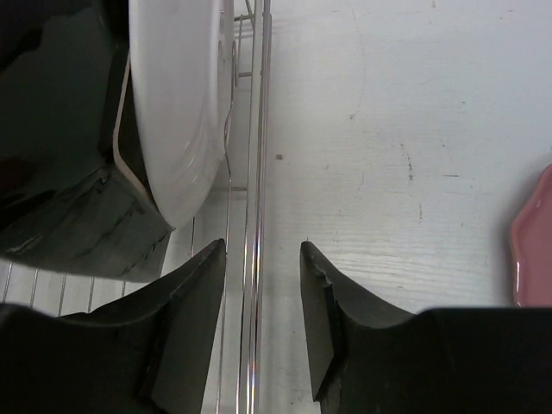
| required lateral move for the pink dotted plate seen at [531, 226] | right |
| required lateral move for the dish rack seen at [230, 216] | left |
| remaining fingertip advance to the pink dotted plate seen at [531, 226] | 6.4 cm |
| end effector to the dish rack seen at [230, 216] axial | 10.6 cm |
